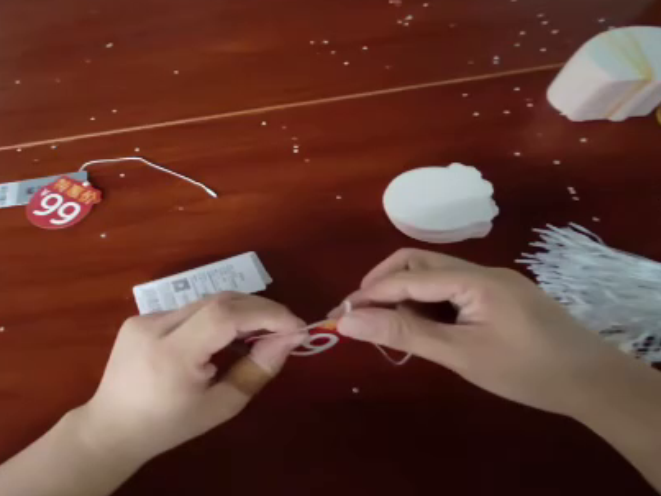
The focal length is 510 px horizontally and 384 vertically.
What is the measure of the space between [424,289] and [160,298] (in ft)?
0.590

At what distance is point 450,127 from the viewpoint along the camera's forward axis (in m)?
0.461

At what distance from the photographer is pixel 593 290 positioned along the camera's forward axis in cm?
38.2

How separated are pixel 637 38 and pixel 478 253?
0.227 metres

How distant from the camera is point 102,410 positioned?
27.1cm

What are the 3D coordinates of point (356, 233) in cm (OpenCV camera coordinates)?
(1.6, -1.5, 41.5)

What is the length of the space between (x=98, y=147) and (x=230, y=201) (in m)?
0.160

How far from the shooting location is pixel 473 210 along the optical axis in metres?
0.390

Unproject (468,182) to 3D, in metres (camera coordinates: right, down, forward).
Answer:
(0.090, -0.061, 0.392)

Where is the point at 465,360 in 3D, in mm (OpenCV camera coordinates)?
(59, 70, 272)

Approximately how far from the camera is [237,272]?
36.6 centimetres

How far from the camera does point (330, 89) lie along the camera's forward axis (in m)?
0.480

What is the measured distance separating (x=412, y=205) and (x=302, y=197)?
0.276ft

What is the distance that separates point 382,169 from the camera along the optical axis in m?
0.437

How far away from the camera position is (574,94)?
442 mm

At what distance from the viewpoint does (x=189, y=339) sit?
9.58 inches
